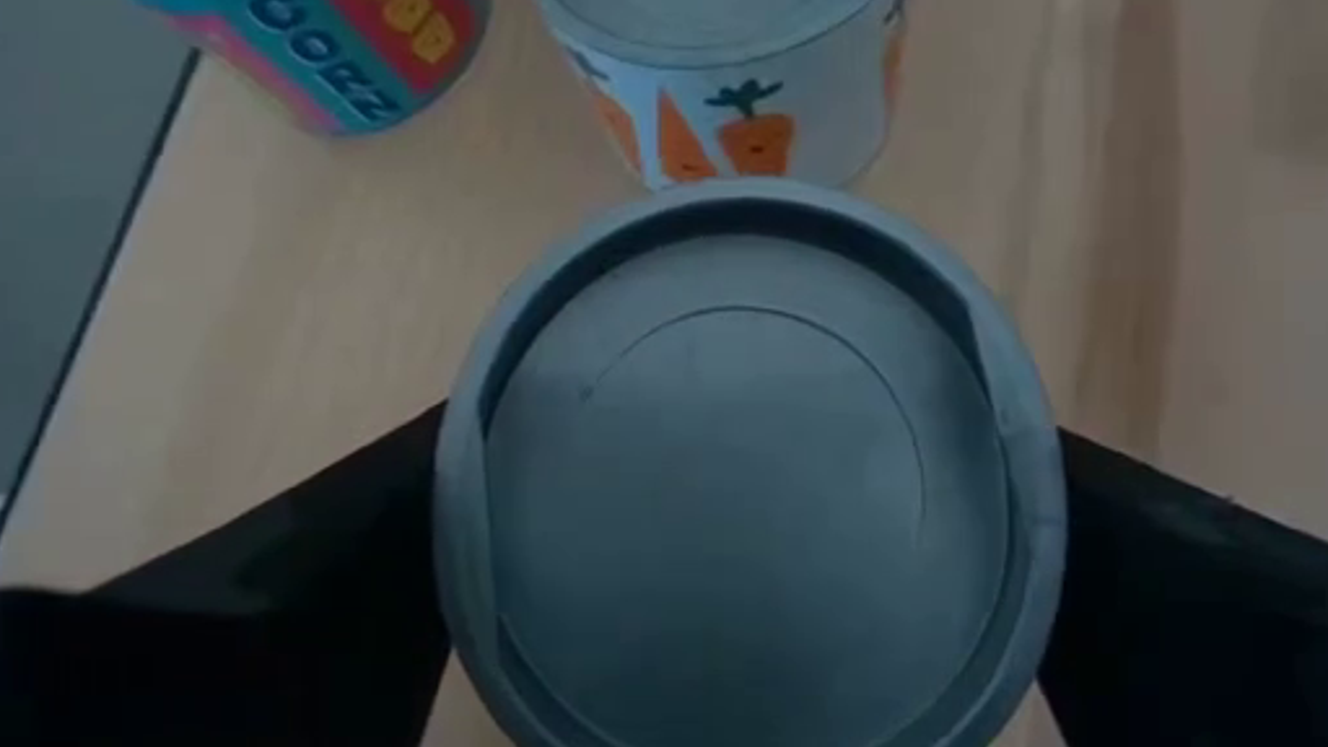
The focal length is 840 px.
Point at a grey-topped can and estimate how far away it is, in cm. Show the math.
Position in the image: (750, 475)
Edges: (437, 468), (1059, 468)
Size in pixels = 1059 - 437 = 622 px
True size ≈ 6.0 cm
Distance = focal length · true size / size in pixels = 840 · 6.0 / 622 = 8.1 cm
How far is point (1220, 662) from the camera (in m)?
0.065
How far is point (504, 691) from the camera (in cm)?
7.9
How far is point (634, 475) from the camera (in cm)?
8.7
